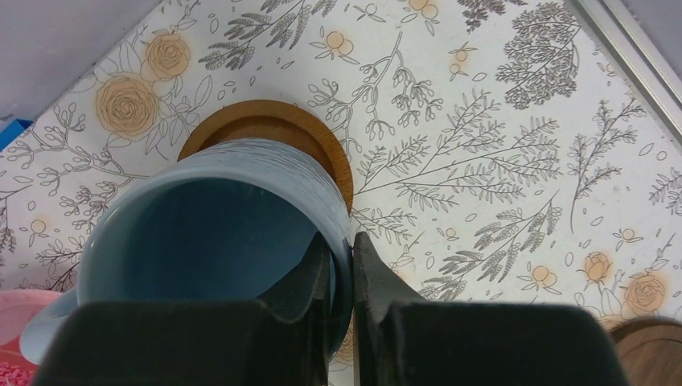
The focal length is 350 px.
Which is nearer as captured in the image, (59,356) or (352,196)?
(59,356)

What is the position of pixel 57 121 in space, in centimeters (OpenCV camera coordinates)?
(-18.0, -4.8, 21.6)

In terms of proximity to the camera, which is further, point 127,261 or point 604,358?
point 127,261

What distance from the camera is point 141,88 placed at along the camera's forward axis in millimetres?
216

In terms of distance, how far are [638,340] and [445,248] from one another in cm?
14.4

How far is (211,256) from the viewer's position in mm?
165

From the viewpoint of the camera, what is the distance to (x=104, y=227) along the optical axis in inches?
4.45

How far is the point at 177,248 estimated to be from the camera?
0.503 feet

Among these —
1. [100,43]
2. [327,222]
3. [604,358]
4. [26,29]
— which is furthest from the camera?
[100,43]

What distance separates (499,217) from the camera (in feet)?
0.744

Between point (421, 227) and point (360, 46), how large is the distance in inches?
4.78

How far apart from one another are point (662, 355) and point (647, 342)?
0.014m

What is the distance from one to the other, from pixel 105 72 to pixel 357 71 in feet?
0.515

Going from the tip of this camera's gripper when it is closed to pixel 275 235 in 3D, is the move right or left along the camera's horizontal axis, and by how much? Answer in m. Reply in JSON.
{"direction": "left", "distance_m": 0.035}

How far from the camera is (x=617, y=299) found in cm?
23.3

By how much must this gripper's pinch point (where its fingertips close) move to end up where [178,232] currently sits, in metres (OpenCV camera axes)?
(-0.073, -0.002, 0.005)

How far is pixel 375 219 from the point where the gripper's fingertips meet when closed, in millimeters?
79

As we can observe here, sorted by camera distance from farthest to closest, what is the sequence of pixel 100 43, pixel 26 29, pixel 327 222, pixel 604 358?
1. pixel 100 43
2. pixel 26 29
3. pixel 327 222
4. pixel 604 358

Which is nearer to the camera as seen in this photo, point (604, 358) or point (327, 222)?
point (604, 358)

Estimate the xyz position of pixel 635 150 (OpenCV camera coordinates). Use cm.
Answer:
(19.1, -3.0, 22.5)

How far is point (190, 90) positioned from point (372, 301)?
0.196 metres

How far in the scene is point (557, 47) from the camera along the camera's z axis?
0.219 m

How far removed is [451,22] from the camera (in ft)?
0.709

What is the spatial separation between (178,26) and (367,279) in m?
0.207

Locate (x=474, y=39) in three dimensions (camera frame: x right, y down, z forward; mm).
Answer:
(82, -99, 217)

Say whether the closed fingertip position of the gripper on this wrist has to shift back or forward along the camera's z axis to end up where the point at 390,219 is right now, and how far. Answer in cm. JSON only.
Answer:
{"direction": "forward", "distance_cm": 7.6}

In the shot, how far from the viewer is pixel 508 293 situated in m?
0.231
